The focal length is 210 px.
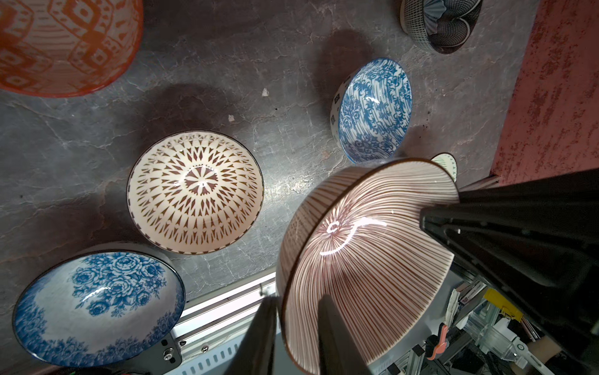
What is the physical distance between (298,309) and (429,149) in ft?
1.360

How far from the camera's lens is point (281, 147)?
27.4 centimetres

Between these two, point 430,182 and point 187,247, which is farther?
point 187,247

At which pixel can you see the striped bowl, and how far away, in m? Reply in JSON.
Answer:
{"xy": [362, 259], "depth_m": 0.156}

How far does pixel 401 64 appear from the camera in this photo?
0.318 meters

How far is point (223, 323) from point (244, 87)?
0.311 meters

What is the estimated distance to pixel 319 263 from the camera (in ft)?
0.477

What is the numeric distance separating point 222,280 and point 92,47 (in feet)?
0.868

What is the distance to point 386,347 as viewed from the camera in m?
0.130

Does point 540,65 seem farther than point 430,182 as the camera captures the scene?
Yes

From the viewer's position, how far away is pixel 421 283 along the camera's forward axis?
14.0 centimetres

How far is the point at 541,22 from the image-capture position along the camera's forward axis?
0.448 metres

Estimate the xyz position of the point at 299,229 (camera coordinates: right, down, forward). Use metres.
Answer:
(0.001, 0.017, 0.089)

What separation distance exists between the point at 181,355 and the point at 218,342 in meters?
0.051

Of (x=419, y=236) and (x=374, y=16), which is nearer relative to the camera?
(x=419, y=236)

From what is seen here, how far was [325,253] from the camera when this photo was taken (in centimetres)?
14.9

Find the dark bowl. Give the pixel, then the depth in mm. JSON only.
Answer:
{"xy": [440, 22], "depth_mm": 298}

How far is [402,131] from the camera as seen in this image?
0.286m

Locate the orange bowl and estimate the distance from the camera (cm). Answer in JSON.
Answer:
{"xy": [65, 45], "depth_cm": 15.7}

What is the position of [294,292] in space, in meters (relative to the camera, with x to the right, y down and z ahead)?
(-0.002, 0.056, 0.118)
